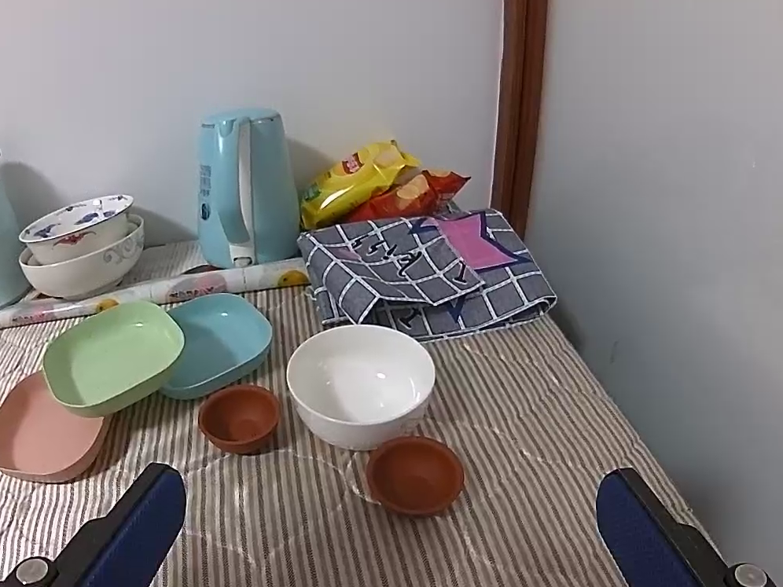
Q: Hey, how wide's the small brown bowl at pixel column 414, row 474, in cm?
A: 7.3 cm
